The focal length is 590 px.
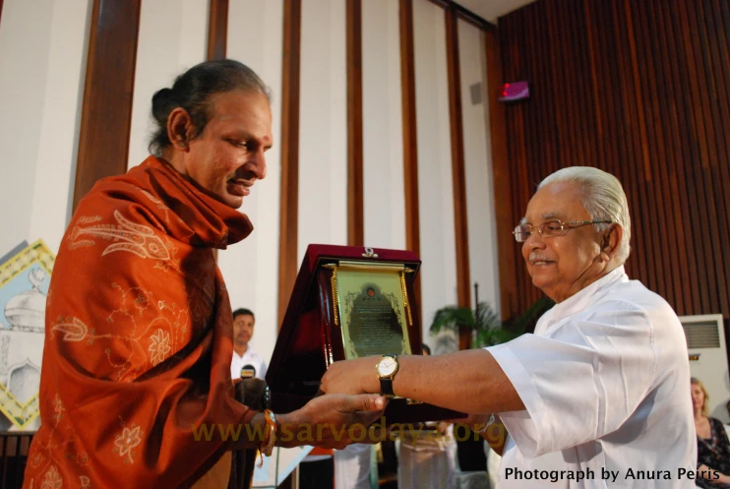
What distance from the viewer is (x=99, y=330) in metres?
1.21

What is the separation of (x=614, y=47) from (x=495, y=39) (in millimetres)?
1938

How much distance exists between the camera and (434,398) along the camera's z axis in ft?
4.59

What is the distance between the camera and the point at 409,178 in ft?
24.5

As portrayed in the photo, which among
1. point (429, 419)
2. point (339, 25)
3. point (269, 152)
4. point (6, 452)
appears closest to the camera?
point (429, 419)

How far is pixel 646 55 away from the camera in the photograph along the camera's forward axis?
297 inches

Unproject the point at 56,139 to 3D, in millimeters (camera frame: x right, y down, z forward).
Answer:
(-2496, -852, 4760)

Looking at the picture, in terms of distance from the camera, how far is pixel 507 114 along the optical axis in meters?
8.87

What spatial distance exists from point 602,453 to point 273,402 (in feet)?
3.10

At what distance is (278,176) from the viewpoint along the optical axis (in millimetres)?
6172

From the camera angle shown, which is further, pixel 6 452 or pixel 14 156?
pixel 14 156

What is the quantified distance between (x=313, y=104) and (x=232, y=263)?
2153mm

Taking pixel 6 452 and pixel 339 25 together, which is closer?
pixel 6 452

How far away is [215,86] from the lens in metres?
1.57

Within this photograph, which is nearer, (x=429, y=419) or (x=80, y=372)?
(x=80, y=372)

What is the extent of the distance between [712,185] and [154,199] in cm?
711

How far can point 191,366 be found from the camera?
1.34 meters

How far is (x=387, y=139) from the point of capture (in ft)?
24.2

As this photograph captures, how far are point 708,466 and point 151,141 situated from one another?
163 inches

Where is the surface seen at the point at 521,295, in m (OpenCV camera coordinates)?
(2.16, 0.70, 8.19)

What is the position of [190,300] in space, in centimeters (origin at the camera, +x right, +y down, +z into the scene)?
(-42, 13, 142)

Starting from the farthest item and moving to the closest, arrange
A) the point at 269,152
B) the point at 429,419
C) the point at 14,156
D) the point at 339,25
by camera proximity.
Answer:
the point at 339,25 > the point at 269,152 > the point at 14,156 > the point at 429,419

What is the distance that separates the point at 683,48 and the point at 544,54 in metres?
1.85
